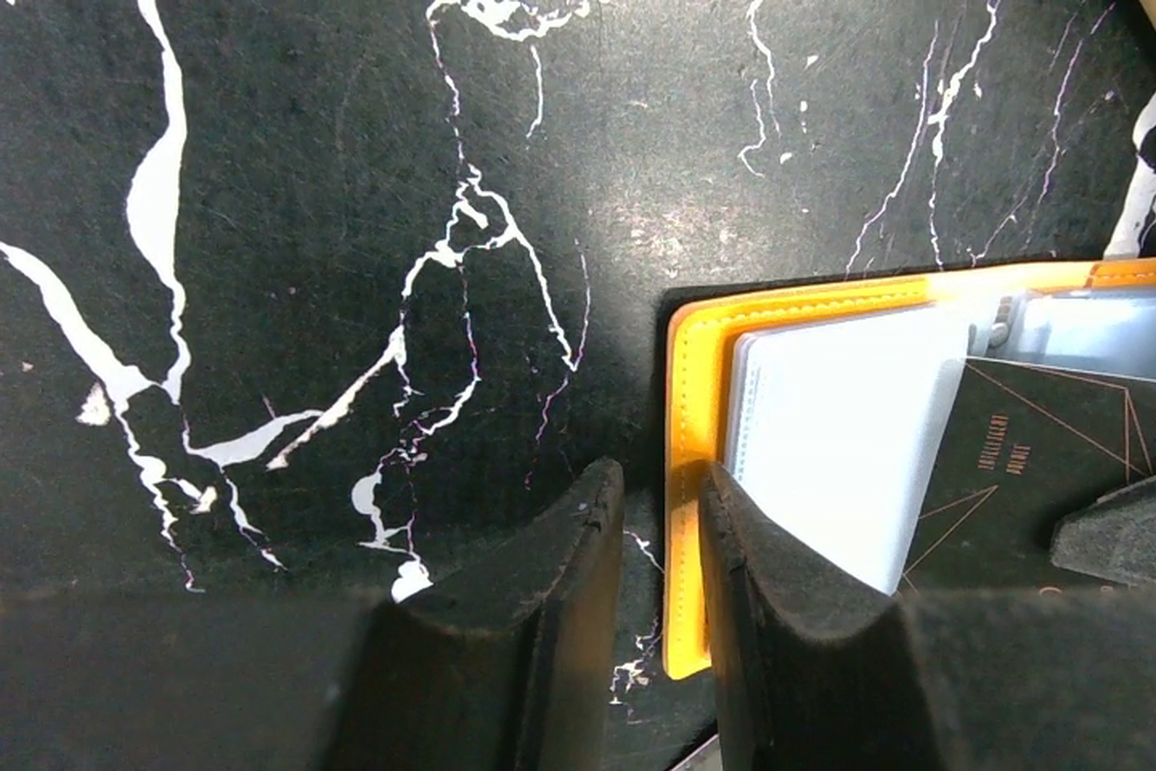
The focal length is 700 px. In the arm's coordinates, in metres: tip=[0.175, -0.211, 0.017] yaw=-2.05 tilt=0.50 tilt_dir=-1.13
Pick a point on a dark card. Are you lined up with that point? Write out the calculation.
Dark card: at (1062, 434)
Going straight down, the gripper lands at: (652, 466)
Offset right in the picture: about 0.086 m
Offset up in the picture: about 0.008 m
Picture right, in the arm's axes = (cos(yaw), sin(yaw)) = (cos(-2.05), sin(-2.05)) = (-0.461, -0.887)
Picture up, in the arm's axes = (-sin(yaw), cos(yaw)) = (0.887, -0.461)
Move = offset right * picture right + offset up * picture up = 0.086 * (-0.461, -0.887) + 0.008 * (0.887, -0.461) = (-0.033, -0.080) m
New position = tip + move = (0.175, -0.211) + (-0.033, -0.080) = (0.142, -0.291) m
Length of the move = sqrt((-0.033)^2 + (-0.080)^2) = 0.087 m
Lined up (within 0.02 m)? 0.087 >= 0.02, so no
